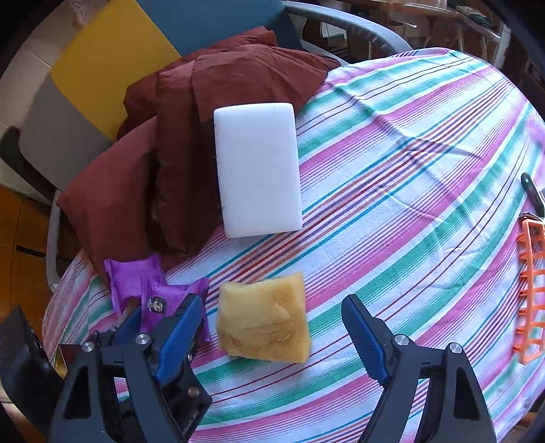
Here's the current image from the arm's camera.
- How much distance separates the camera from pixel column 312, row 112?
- It's 21.7 centimetres away.
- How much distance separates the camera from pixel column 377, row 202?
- It's 17.5 centimetres away.
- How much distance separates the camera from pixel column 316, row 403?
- It's 14.7 centimetres away.
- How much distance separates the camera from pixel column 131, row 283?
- It's 18.1 centimetres away.
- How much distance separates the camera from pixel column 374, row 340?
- It's 7.5 centimetres away.
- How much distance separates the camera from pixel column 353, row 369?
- It's 14.8 centimetres away.
